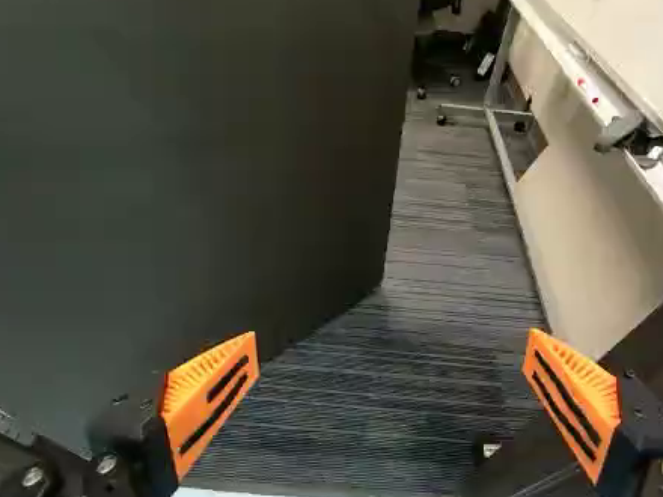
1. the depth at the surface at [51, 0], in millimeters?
445 mm
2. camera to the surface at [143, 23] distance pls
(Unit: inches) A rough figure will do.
20 in
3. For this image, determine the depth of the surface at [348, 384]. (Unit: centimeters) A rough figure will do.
106 cm
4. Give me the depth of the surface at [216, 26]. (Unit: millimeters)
560 mm
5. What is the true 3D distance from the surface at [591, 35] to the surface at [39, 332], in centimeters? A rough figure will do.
149 cm
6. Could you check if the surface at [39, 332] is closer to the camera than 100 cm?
yes
